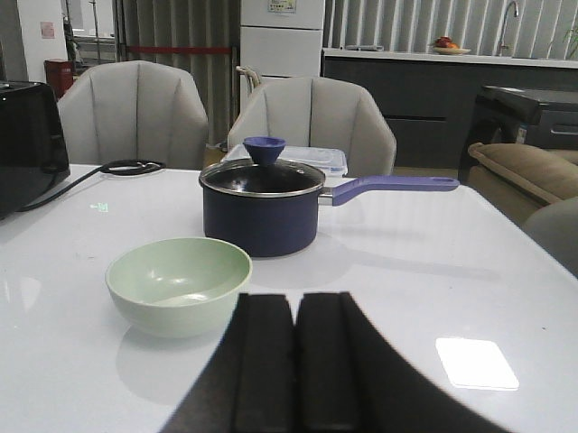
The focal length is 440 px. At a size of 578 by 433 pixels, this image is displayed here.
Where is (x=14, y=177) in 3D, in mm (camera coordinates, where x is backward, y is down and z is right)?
(-653, -42, -394)

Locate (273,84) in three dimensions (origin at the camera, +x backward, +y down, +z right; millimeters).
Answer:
(-1348, -369, -39)

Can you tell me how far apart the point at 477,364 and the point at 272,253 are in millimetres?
267

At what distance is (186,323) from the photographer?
1.266 ft

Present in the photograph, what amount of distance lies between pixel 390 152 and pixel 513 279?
74.8 cm

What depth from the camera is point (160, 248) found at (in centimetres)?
48.8

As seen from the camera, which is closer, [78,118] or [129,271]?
[129,271]

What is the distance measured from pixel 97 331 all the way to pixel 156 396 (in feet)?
0.365

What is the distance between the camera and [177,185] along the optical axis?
0.841 meters

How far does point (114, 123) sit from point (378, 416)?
1623mm

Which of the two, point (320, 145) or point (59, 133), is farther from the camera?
point (320, 145)

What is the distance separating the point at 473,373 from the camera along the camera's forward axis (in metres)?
0.394

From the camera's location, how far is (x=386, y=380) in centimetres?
8.0

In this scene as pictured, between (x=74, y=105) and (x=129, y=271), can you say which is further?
(x=74, y=105)

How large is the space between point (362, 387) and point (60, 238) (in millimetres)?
617

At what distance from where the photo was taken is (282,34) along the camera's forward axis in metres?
3.182

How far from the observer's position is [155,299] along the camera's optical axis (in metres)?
0.480

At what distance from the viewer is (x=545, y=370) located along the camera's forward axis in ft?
1.319

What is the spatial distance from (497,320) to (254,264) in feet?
0.923

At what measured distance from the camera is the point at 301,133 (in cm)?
137.4

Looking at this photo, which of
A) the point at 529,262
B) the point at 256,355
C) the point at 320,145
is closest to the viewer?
the point at 256,355

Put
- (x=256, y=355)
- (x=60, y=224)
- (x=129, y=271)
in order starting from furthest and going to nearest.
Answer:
1. (x=60, y=224)
2. (x=129, y=271)
3. (x=256, y=355)

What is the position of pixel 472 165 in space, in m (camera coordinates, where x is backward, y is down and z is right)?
(-1.858, -0.168, 0.776)
